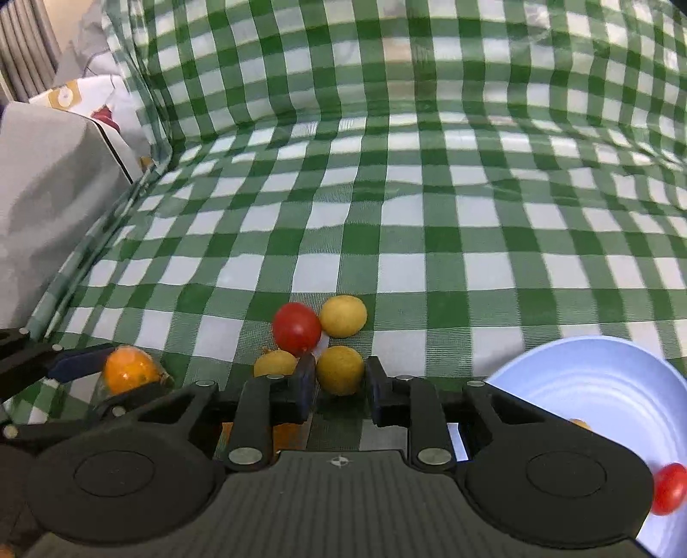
Camera distance of the orange at (127, 371)? The orange at (127, 371) lies at roughly 163 mm from the camera.
Do you have the pale blue bowl in sight? Yes
please estimate depth for the small yellow fruit at (340, 369) The camera sees the small yellow fruit at (340, 369) at a depth of 140 mm.
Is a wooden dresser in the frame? No
Give me the range from the camera to point (287, 174). The range from the camera to point (287, 174) is 323 mm.
Depth to point (420, 309), please. Seen from the camera, point (420, 309) lies at a depth of 204 mm.
